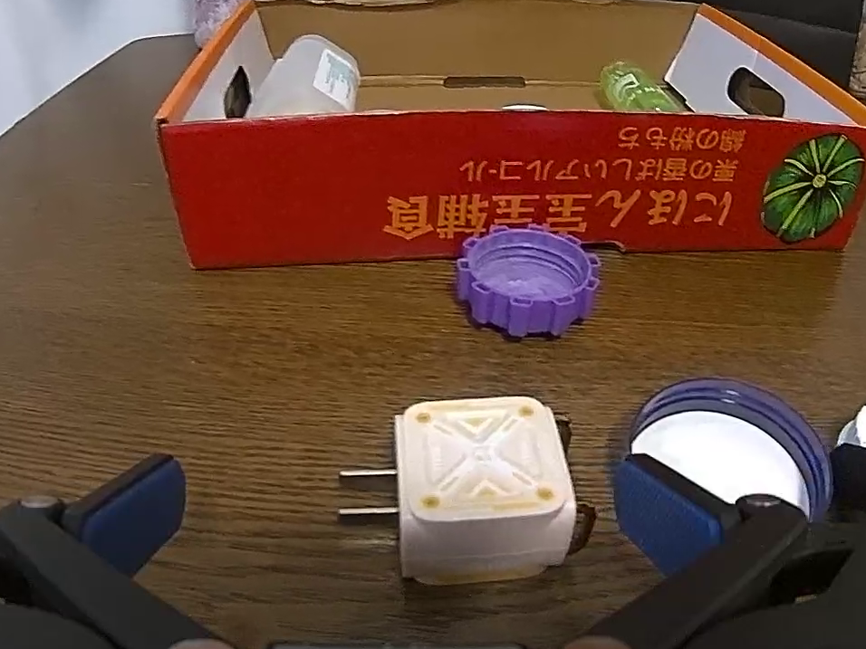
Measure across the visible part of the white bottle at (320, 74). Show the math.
True span ≈ 4.8 cm
Edge pixels: (264, 77), (358, 72)
Span in the image = √((358 − 264)² + (77 − 72)²) = 94 px
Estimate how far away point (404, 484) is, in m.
0.160
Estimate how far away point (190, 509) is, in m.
0.192
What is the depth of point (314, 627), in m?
0.161
